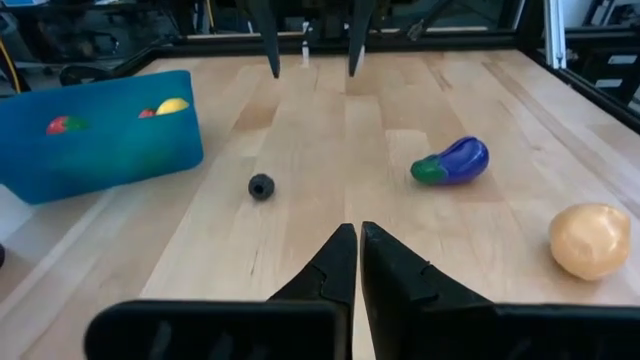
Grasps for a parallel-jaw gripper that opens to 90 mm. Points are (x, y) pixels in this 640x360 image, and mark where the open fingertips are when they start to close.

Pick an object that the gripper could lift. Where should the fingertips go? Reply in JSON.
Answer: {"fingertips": [[238, 190], [289, 193]]}

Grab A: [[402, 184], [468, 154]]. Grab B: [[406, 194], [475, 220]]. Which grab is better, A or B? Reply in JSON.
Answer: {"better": "A", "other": "misses"}

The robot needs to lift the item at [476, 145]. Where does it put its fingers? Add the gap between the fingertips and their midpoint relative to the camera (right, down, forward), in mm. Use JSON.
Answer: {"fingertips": [[402, 179], [493, 173]], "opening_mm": 84, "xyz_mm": [114, -6, 294]}

